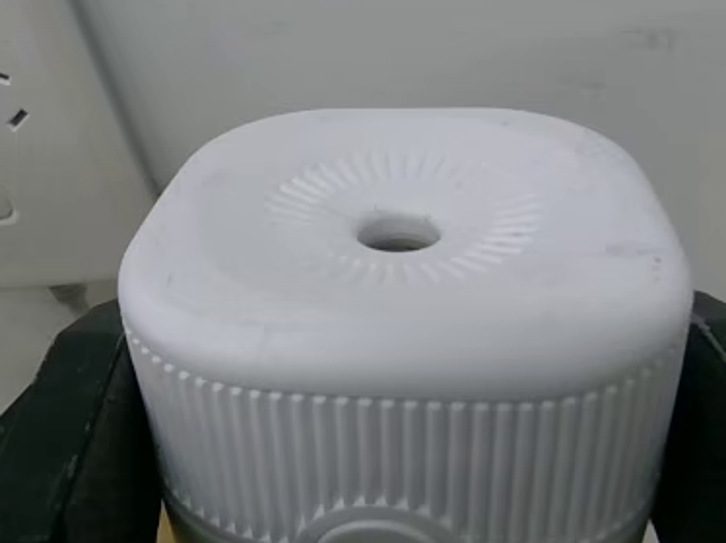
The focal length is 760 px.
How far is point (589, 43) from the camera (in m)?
0.182
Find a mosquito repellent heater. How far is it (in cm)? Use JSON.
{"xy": [406, 320], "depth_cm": 6.4}
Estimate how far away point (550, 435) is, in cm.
6.3
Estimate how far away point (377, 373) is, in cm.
6.2
